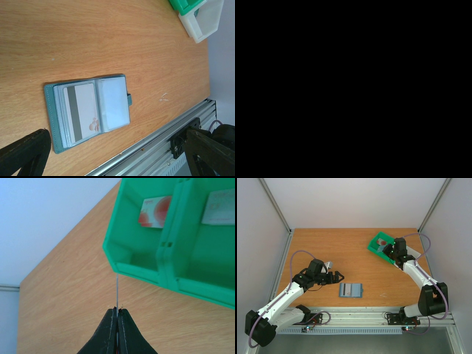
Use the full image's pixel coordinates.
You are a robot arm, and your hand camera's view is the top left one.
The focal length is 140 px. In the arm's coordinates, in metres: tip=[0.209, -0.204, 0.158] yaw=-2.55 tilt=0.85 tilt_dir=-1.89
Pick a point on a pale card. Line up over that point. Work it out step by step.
Pale card: pixel (80, 112)
Spot straight below the gripper: (50, 112)
Error right in the picture ≈ 0.044 m
Error up in the picture ≈ -0.003 m
Picture right, in the arm's axes = (cos(yaw), sin(yaw)) = (cos(-2.55), sin(-2.55)) = (-0.830, -0.558)
Picture up, in the arm's axes = (-sin(yaw), cos(yaw)) = (0.558, -0.830)
Move = error right × picture right + error up × picture up = 0.044 × (-0.830, -0.558) + (-0.003) × (0.558, -0.830) = (-0.038, -0.022) m
Target = tip + move = (0.209, -0.204) + (-0.038, -0.022) = (0.171, -0.226) m
Length of the move = √((-0.038)² + (-0.022)²) = 0.044 m
Lined up before the move (within 0.02 m)? 0.044 ≥ 0.02, so no
